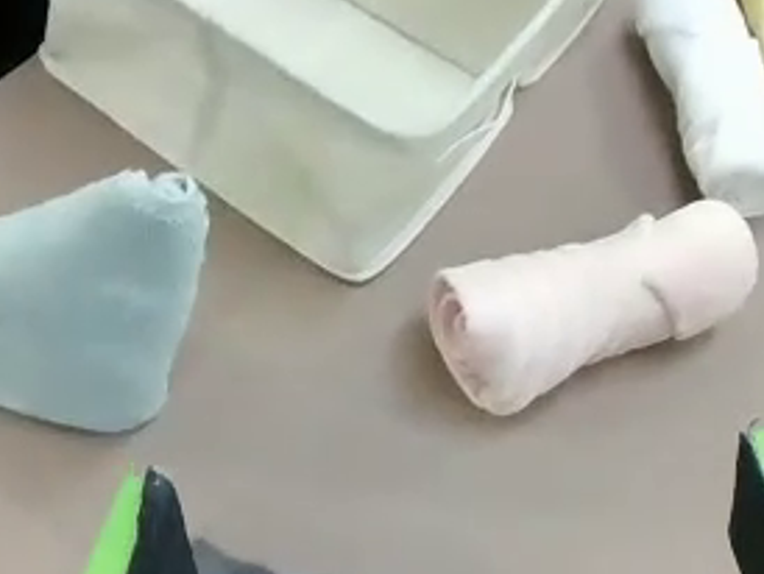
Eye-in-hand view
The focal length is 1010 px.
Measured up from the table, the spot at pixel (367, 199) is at 0.082 meters.
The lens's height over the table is 0.521 meters.
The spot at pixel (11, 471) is 0.000 meters above the table.
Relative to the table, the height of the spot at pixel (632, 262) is 0.079 meters.
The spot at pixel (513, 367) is 0.060 meters above the table.
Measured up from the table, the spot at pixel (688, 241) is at 0.078 meters.
